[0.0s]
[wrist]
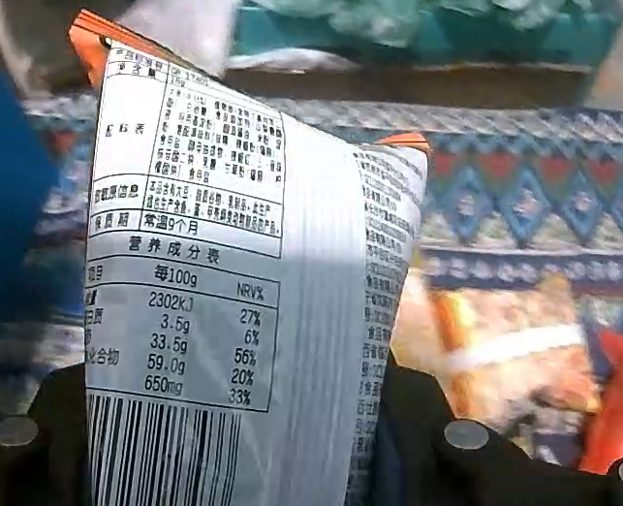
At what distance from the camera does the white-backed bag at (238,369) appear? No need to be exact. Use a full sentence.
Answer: The white-backed bag at (238,369) is at a depth of 83 millimetres.
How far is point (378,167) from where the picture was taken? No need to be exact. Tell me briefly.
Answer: Along the camera's viewing axis, point (378,167) is 106 millimetres out.
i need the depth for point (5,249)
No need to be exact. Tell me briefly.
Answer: Point (5,249) sits 310 millimetres from the camera.
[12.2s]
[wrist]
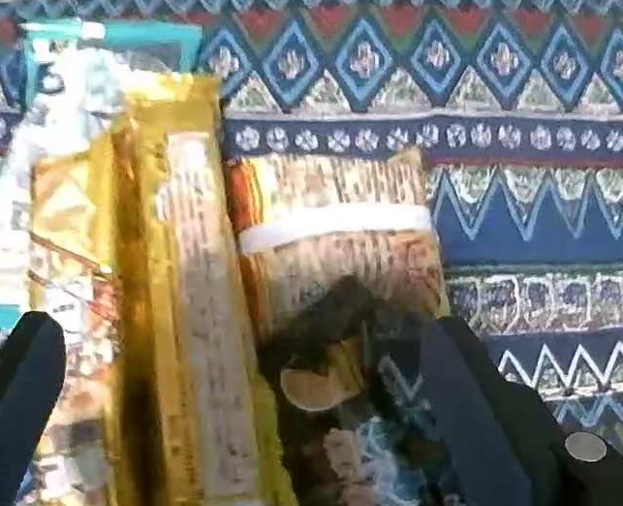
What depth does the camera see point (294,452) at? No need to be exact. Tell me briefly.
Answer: Along the camera's viewing axis, point (294,452) is 200 millimetres out.
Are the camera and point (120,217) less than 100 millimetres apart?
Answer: No
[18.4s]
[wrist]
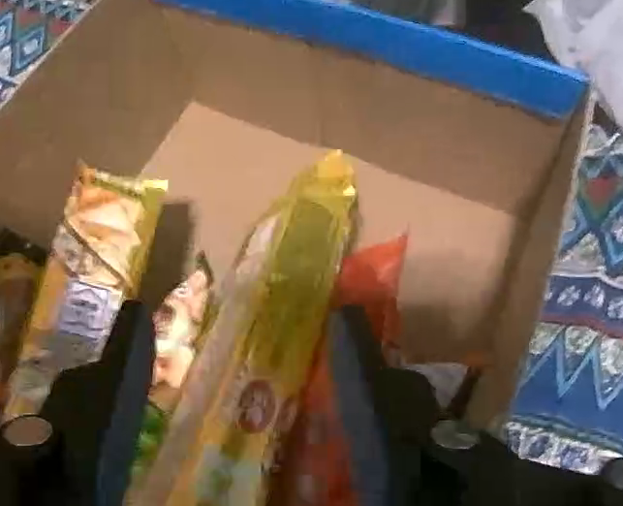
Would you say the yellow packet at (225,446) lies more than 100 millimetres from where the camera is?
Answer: Yes
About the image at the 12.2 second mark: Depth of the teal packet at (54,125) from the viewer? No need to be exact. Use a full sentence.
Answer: The camera sees the teal packet at (54,125) at a depth of 247 millimetres.
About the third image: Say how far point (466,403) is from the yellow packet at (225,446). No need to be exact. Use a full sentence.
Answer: In the real scene, point (466,403) and the yellow packet at (225,446) are separated by 110 millimetres, point to point.
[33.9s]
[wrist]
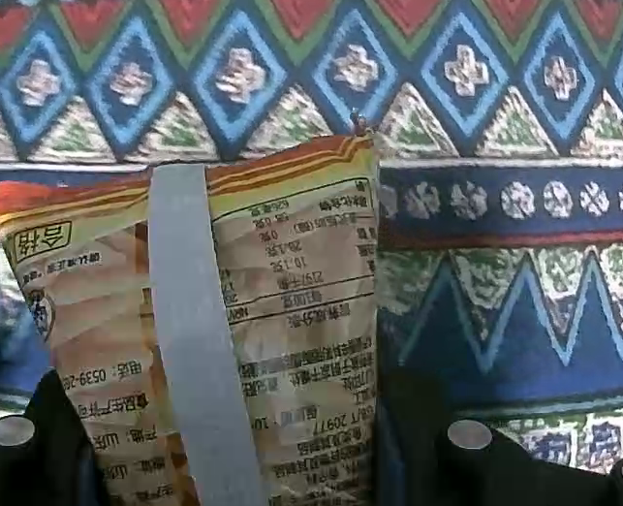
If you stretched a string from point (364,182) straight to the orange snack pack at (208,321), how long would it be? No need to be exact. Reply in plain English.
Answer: Straight-line distance, point (364,182) to the orange snack pack at (208,321): 32 millimetres.
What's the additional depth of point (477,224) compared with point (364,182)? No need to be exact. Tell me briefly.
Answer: Relative to point (364,182), point (477,224) is further back by 84 millimetres.
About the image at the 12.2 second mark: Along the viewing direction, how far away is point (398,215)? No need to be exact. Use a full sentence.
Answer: Relative to the camera, point (398,215) sits at a depth of 222 millimetres.
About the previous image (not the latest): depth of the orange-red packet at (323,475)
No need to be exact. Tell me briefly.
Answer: The depth of the orange-red packet at (323,475) is 180 millimetres.
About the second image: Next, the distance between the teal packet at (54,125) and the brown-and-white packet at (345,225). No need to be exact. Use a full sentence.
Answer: Between the teal packet at (54,125) and the brown-and-white packet at (345,225), the distance is 139 millimetres.
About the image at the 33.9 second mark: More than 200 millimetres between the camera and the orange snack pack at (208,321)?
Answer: No
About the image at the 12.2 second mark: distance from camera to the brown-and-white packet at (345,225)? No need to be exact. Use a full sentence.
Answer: Measured from the camera, the brown-and-white packet at (345,225) is 215 millimetres away.
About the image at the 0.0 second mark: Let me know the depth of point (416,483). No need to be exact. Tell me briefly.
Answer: Point (416,483) appears at a camera distance of 82 millimetres.
